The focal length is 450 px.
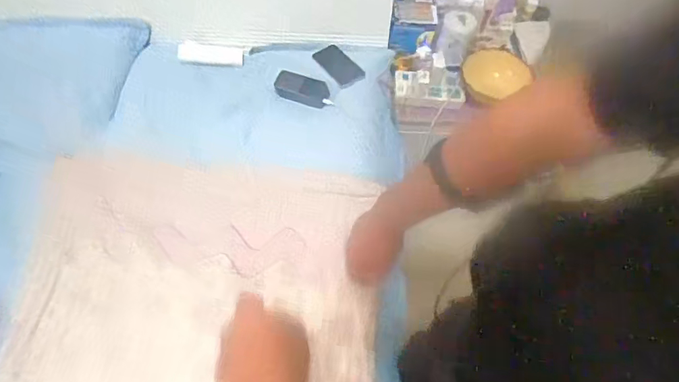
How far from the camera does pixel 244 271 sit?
945mm

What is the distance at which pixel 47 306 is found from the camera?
86.5cm

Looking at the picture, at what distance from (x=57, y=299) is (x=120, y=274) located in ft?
0.385

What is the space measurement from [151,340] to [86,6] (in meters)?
0.837

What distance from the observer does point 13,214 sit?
39.07 inches

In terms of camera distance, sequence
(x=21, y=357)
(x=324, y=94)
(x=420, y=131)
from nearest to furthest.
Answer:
(x=21, y=357)
(x=324, y=94)
(x=420, y=131)

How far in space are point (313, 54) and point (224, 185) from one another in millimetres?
426

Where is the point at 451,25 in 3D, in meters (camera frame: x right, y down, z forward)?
(0.306, -0.449, 1.222)

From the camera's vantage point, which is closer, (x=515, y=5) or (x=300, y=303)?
(x=300, y=303)

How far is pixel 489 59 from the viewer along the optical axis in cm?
123.3

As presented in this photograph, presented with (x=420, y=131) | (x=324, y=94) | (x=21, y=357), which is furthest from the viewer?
(x=420, y=131)

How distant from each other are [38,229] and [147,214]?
23.0 cm

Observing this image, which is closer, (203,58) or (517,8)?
(203,58)

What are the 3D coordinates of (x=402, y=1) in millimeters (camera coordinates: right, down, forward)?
(168, -504, 1195)

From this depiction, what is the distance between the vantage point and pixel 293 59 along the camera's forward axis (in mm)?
1167

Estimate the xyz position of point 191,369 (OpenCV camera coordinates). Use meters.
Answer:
(-0.280, 0.337, 0.848)

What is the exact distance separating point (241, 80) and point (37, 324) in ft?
2.297

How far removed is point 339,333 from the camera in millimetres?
875

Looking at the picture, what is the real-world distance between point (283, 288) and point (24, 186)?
0.659 metres

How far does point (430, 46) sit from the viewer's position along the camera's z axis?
1238 millimetres

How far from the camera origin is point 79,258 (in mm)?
920

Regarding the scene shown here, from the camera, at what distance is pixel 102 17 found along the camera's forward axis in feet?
3.755

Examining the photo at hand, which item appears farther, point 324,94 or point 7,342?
point 324,94
